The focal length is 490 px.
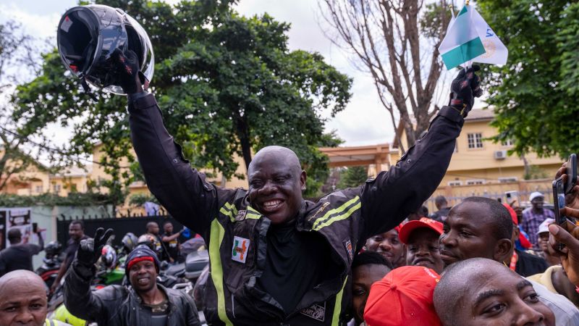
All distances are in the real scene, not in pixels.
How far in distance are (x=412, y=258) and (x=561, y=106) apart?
11.9 meters

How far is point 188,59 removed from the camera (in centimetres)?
1234

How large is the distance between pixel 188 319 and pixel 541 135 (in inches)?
529

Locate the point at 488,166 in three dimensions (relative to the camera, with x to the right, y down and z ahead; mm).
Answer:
(15689, 313, 38312)

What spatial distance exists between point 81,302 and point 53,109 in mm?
11218

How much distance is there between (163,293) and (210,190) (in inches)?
87.9

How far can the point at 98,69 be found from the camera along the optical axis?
2119 millimetres

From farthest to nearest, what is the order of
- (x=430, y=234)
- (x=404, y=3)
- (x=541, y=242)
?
(x=404, y=3), (x=541, y=242), (x=430, y=234)

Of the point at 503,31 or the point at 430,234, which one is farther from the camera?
the point at 503,31

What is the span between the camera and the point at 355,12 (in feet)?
29.1

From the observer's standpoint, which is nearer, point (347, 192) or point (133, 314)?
point (347, 192)

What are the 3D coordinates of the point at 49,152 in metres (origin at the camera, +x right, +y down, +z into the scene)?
(-8.65, -0.38, 17.55)

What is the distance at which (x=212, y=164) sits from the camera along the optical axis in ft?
42.3

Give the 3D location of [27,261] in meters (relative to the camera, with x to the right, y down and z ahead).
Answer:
(-4.34, 1.63, 8.05)

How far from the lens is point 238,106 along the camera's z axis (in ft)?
44.0

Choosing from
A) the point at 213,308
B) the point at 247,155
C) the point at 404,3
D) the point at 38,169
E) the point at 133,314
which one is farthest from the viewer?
the point at 38,169

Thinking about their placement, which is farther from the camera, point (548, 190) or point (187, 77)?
point (548, 190)

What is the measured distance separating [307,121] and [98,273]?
27.0ft

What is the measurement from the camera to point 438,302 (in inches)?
69.8

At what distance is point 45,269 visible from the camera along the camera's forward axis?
9.89 meters

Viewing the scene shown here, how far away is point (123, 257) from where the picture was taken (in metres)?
7.61

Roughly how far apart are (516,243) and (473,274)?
3975 millimetres

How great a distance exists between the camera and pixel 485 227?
7.67 feet
